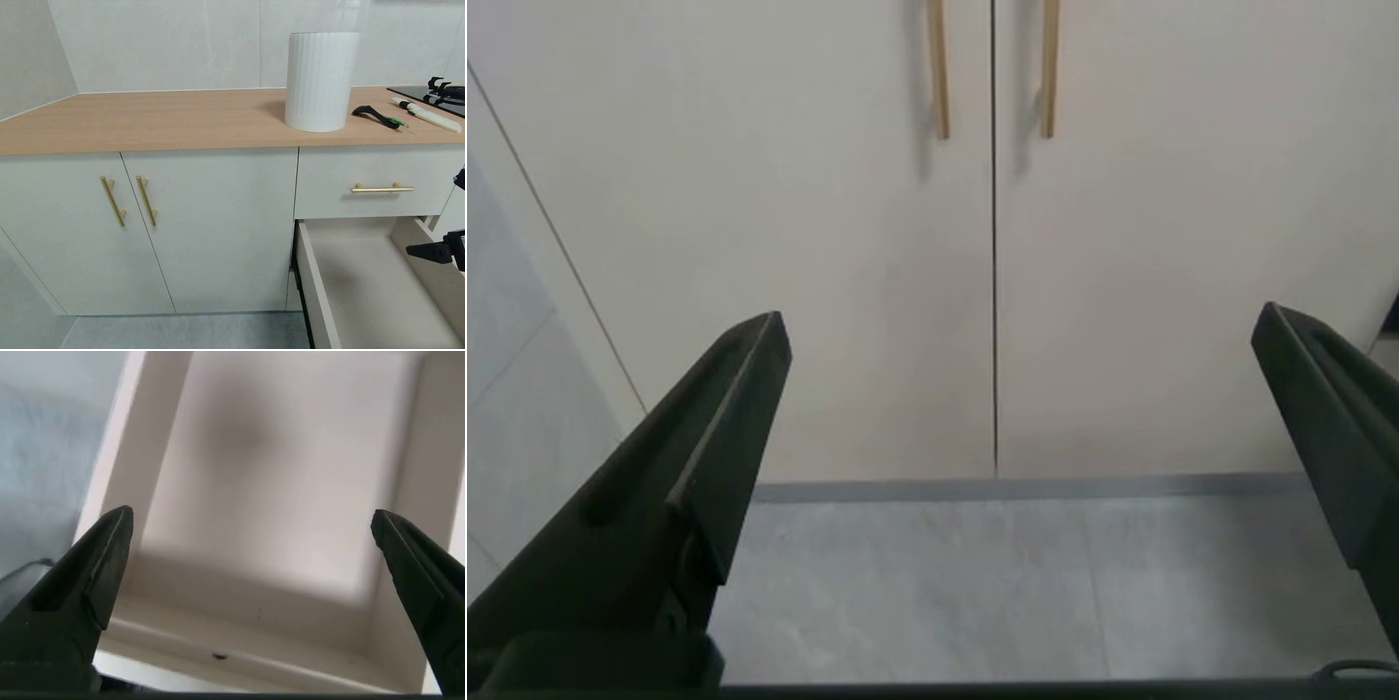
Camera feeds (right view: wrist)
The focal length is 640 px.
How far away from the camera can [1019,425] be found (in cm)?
69.0

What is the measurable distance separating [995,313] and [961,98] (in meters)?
0.202

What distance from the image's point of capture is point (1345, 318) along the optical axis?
569 millimetres

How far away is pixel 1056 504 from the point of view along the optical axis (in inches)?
32.36

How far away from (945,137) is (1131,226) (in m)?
0.178

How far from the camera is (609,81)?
0.473 m

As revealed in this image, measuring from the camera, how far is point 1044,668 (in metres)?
0.687

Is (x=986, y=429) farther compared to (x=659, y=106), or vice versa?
(x=986, y=429)

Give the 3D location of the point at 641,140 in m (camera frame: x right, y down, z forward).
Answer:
(-0.225, -0.162, 0.500)

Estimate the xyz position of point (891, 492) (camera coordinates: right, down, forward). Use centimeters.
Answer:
(-5.5, 18.9, 82.8)

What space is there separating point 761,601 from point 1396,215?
30.86 inches

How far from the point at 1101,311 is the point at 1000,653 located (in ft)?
1.342

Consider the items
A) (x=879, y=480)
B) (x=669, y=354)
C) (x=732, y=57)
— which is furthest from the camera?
(x=879, y=480)

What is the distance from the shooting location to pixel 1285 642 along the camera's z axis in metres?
0.679

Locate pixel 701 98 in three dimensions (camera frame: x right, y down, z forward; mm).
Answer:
(-172, -187, 478)

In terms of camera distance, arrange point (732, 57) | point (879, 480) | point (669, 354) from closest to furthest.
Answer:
point (732, 57), point (669, 354), point (879, 480)

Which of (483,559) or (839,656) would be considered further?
(839,656)

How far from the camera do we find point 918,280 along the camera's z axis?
1.877 feet

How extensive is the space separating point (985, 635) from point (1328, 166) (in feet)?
1.959

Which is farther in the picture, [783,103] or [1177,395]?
[1177,395]

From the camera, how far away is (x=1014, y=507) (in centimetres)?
82.3

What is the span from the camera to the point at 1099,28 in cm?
43.0
